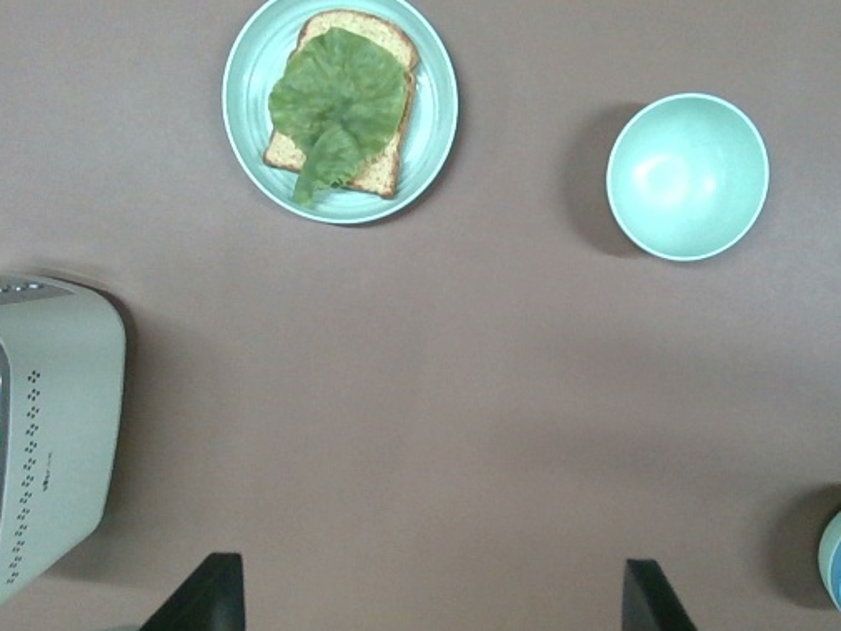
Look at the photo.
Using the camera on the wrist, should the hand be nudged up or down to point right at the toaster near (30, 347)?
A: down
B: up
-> B: up
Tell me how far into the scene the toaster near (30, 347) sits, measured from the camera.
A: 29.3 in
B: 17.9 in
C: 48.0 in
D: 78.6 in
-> B: 17.9 in
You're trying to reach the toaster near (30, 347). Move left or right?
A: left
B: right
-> A: left
